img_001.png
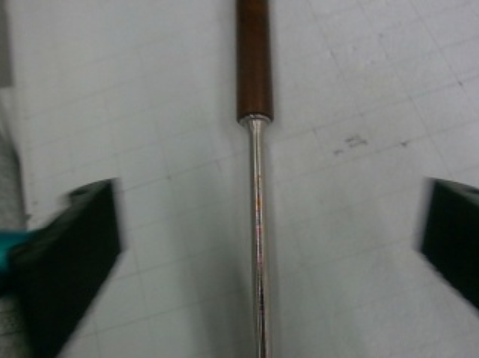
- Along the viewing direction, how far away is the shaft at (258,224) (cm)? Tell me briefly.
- 14.0 centimetres or so.
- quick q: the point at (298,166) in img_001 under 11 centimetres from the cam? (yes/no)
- no
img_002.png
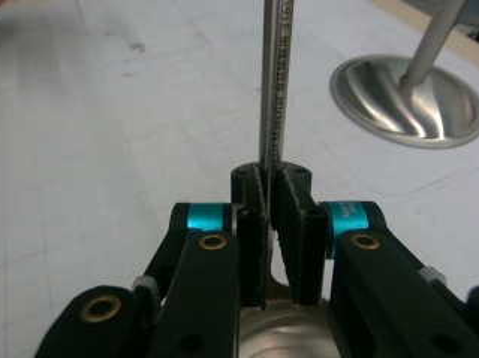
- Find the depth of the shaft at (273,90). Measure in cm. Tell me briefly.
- It's about 9.2 centimetres away.
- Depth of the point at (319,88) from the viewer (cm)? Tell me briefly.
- Roughly 32.6 centimetres.
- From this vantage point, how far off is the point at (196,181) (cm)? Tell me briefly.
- About 24.5 centimetres.
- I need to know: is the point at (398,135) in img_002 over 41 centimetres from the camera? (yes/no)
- no
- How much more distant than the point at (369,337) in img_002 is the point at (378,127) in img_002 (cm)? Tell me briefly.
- Roughly 22.4 centimetres farther from the camera.
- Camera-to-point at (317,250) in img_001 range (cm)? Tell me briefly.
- 13.6 centimetres from the camera.
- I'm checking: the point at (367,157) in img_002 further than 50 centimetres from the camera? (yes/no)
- no
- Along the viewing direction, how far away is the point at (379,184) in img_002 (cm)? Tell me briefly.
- Somewhere near 24.8 centimetres.
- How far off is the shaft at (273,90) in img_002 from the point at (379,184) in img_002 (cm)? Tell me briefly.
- Close to 18.6 centimetres.
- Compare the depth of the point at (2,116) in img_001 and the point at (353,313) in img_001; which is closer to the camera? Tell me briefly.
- The point at (353,313) in img_001, I think.
